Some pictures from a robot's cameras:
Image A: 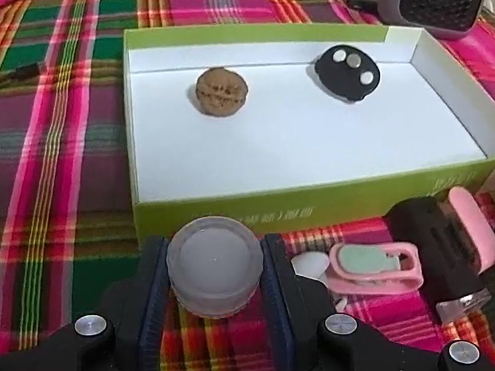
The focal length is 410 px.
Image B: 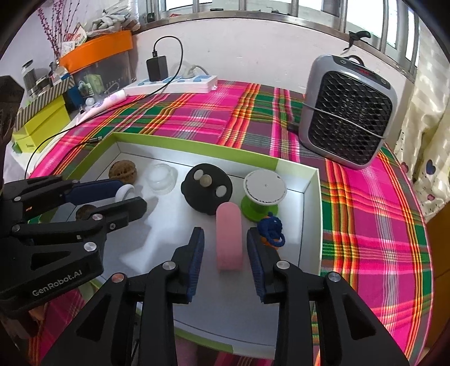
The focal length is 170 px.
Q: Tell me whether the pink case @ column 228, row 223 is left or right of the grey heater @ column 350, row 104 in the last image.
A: Left.
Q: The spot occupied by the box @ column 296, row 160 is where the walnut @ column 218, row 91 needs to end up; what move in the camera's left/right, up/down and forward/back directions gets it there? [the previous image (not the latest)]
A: 0.044 metres right; 0.040 metres down; 0.007 metres back.
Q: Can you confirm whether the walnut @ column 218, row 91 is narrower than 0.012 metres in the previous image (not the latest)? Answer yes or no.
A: No.
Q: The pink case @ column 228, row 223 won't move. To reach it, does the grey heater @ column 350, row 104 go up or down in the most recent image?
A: Down.
